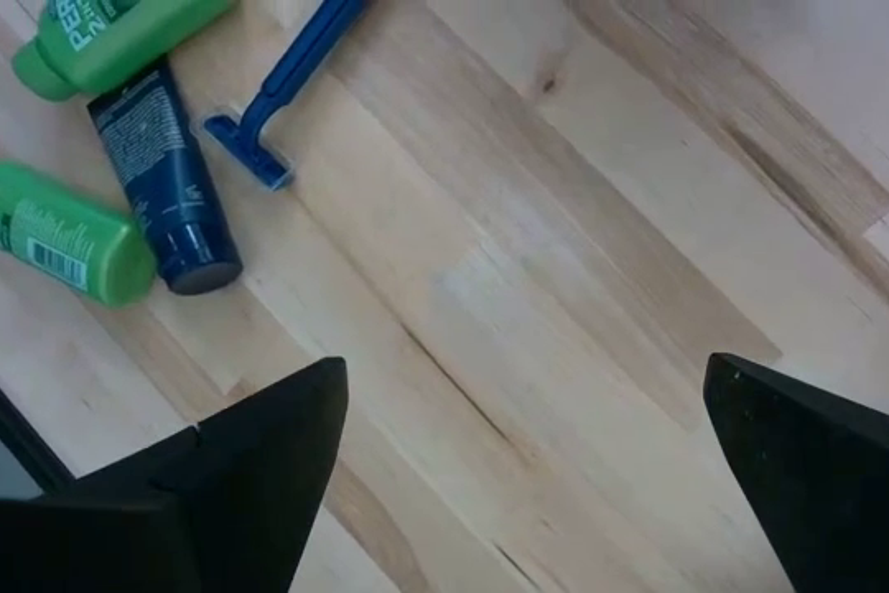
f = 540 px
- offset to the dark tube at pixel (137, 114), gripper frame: left 15.5 cm, up 4.8 cm, forward 13.5 cm
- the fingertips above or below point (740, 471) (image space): above
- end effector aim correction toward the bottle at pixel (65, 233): left 18.1 cm, up 0.4 cm
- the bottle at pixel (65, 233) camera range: 21.4 cm
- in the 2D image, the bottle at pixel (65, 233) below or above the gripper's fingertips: above
